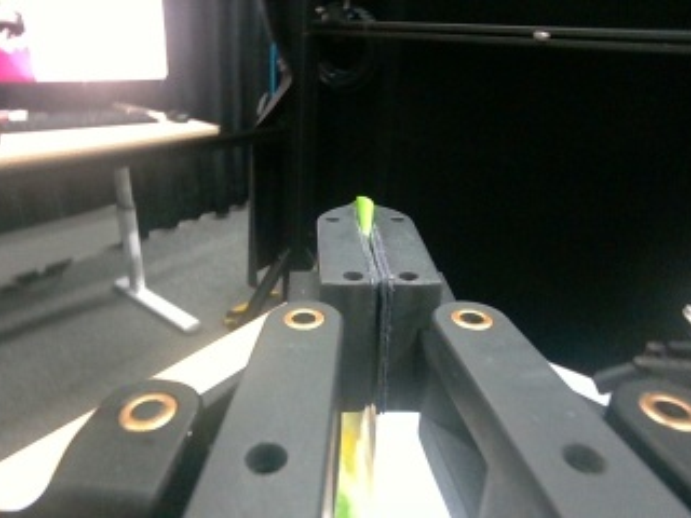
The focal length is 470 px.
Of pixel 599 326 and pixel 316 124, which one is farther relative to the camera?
pixel 316 124

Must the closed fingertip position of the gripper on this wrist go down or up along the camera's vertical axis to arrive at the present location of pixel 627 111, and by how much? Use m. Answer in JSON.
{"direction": "up", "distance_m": 0.315}

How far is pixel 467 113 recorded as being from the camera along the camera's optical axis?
120.2 centimetres

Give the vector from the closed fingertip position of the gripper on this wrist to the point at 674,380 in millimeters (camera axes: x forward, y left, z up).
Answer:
(326, -297, -110)

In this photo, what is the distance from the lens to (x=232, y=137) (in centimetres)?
133.8

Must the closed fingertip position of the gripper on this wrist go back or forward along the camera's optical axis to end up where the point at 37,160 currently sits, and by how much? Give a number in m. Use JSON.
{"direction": "forward", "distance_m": 0.868}

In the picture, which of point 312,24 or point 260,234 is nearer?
point 312,24

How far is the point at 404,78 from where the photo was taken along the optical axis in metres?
1.271

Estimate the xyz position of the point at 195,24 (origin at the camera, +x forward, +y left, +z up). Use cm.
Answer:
(201.3, 65.6, 102.2)

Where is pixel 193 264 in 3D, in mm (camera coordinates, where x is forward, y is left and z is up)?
(2183, 718, -25)

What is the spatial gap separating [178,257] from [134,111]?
85.8 cm

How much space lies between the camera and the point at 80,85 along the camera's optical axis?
1554mm

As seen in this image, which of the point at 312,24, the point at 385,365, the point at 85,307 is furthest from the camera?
the point at 85,307

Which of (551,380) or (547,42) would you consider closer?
(551,380)

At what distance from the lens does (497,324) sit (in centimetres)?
7.6

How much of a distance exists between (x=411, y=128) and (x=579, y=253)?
1.776 feet

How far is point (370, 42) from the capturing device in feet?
4.280

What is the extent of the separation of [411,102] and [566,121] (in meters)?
0.400

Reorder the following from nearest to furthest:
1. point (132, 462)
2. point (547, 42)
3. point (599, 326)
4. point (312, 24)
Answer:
point (132, 462) → point (547, 42) → point (599, 326) → point (312, 24)

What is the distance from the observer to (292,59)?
1338 millimetres

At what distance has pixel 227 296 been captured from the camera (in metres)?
1.944

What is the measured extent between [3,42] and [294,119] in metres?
0.829

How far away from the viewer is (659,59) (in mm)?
948

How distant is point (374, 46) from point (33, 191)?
143.0 centimetres

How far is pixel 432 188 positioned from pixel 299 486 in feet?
4.308

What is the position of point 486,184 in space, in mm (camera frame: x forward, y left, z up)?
(1225, -365, 193)

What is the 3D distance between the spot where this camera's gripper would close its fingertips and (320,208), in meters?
1.487
